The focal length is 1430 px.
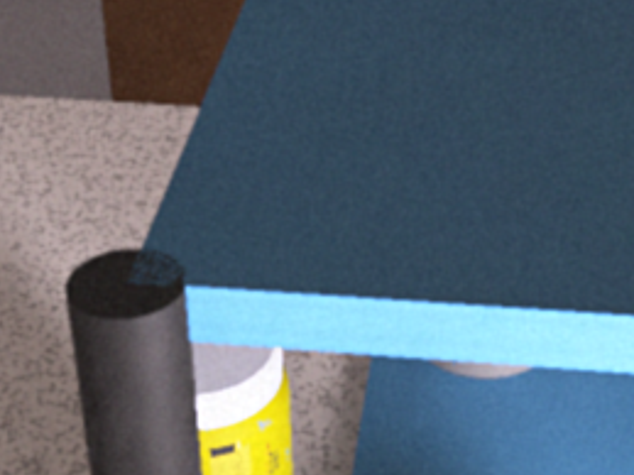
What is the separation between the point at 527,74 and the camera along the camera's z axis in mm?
276

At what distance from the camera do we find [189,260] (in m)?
0.226

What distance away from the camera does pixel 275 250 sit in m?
0.228

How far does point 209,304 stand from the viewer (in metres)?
0.222

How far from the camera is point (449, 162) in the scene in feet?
0.817
